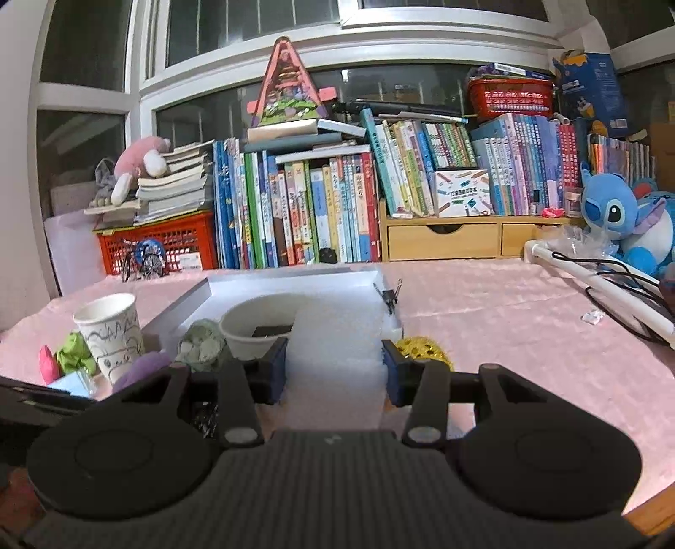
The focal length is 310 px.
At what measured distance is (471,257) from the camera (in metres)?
0.602

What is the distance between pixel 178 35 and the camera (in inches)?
30.84

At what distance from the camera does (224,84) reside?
0.759 metres

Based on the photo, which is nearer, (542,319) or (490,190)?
(542,319)

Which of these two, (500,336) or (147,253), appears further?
(147,253)

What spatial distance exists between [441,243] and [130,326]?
1.799ft

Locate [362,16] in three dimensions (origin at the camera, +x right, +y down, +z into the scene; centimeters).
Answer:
(7.2, -65.3, 61.5)

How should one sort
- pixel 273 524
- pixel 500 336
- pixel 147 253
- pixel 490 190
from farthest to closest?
pixel 147 253 → pixel 490 190 → pixel 500 336 → pixel 273 524

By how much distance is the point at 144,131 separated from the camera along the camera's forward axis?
82.9 centimetres

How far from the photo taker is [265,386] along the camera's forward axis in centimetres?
9.1

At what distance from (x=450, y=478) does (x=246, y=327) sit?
0.211 m

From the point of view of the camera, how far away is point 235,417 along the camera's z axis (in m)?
0.063

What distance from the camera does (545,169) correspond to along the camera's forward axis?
1.867ft

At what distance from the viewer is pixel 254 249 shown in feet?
2.264

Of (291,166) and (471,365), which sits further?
(291,166)

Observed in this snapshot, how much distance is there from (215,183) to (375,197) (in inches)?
13.63

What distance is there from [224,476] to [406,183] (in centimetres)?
67.6

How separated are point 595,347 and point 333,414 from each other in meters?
0.314

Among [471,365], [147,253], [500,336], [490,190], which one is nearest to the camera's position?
[471,365]

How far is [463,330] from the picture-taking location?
1.115ft

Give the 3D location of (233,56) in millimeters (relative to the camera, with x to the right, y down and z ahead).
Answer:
(-286, -602, 706)

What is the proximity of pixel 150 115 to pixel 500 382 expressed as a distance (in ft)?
3.669

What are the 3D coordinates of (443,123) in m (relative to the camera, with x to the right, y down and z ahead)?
(0.239, -0.322, 0.610)
